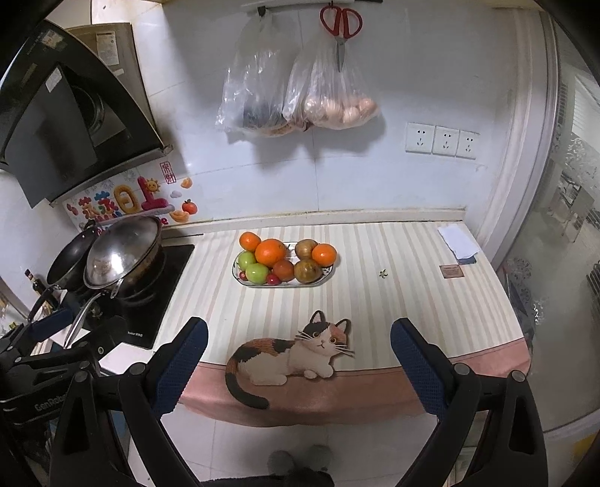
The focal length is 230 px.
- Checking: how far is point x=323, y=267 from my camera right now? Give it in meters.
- 0.611 m.
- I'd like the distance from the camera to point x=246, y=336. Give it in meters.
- 0.509 m.
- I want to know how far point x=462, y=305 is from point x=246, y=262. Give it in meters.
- 0.591 m.
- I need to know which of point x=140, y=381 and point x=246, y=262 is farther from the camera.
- Point x=246, y=262.
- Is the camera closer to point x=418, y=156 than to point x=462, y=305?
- No.
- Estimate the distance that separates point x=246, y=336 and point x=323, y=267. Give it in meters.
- 0.266 m.
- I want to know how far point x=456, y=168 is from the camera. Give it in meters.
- 0.582 m.
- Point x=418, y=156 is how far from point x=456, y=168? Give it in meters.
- 0.152 m.
